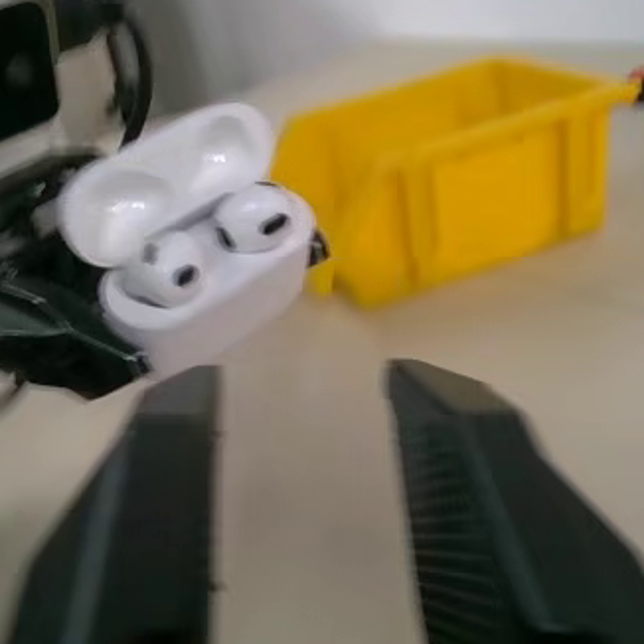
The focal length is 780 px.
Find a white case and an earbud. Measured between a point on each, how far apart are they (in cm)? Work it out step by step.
White case: pixel (162, 184), depth ≈ 17.4 cm
Earbud: pixel (255, 214), depth ≈ 18.0 cm
Gap in the image plane ≈ 2.1 cm
Depth gap = 18.0 - 17.4 = 0.6 cm
Total distance = sqrt(gap in the image plane^2 + depth gap^2) = sqrt(2.1^2 + 0.6^2) = 2.2 cm
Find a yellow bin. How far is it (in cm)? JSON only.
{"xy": [457, 172], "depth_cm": 37.3}
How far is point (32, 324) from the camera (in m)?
0.202
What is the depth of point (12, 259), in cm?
22.5
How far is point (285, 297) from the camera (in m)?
0.191
